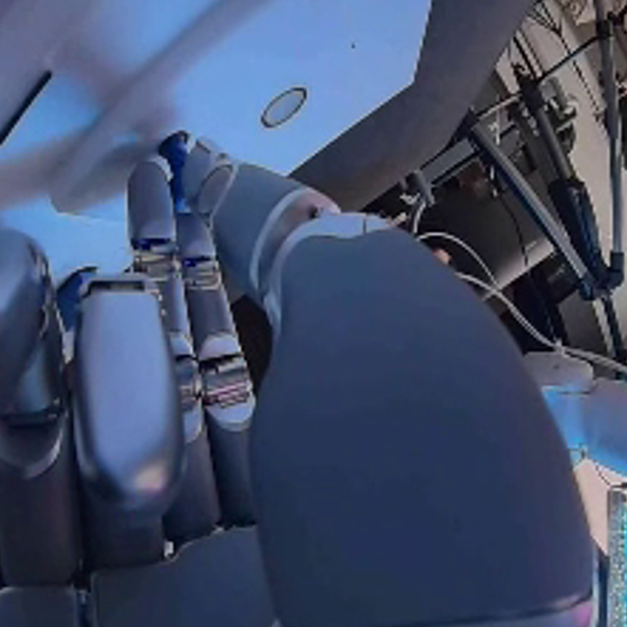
What's the camera depth reading for the point at (285, 9)? Roughly is fine. -> I'd say 110 millimeters.
Distance of the point at (597, 276) from the lens? Roughly is fine. -> The camera is 619 millimeters from the point at (597, 276).
how far the point at (588, 245) from the point at (509, 262)
Roughly is fine. -> They're about 897 millimeters apart.
depth of the point at (211, 72)
Roughly is fine. -> It's 112 millimeters away.
